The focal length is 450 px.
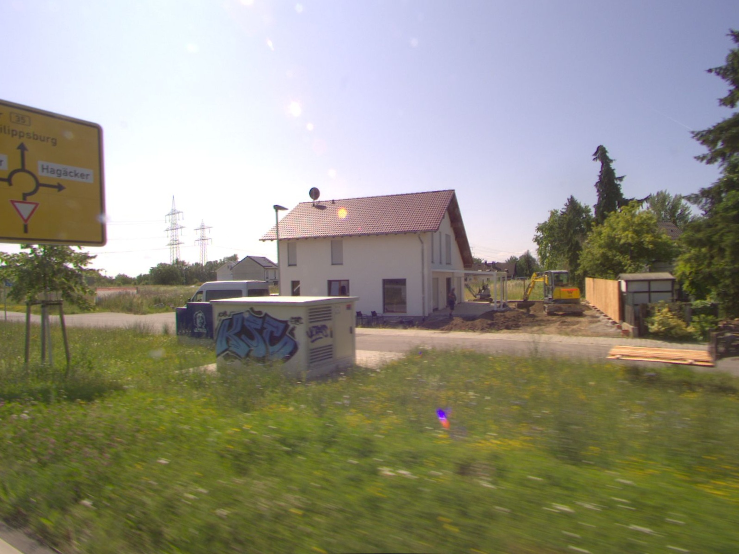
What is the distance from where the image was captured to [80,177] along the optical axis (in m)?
9.31

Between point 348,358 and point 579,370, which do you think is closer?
point 579,370

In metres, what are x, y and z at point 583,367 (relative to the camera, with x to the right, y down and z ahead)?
(4.39, 1.78, 9.12)

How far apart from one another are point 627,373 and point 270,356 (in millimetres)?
8285

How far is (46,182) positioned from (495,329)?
56.8 feet

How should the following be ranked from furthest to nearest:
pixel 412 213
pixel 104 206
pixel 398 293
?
pixel 398 293, pixel 412 213, pixel 104 206

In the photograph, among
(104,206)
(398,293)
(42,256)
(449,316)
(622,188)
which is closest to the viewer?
(104,206)

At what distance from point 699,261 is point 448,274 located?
17018 millimetres

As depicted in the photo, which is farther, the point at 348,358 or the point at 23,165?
the point at 348,358

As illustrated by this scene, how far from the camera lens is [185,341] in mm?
14501

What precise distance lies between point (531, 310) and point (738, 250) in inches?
613

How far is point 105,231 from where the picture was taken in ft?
31.7

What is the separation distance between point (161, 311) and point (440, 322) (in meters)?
26.7

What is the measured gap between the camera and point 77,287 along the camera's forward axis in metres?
11.4

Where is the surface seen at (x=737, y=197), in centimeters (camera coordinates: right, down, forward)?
(1293, -268, 1551)

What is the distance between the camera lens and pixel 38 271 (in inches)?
413

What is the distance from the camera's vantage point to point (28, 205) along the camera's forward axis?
858 cm

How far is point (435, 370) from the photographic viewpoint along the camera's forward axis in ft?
34.2

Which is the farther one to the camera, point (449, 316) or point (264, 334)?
point (449, 316)

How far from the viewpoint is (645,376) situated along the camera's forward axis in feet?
31.5

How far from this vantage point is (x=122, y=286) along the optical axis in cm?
4475

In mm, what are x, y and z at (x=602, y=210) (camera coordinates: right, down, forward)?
(20471, -5622, 39294)

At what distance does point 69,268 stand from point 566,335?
17.1 metres
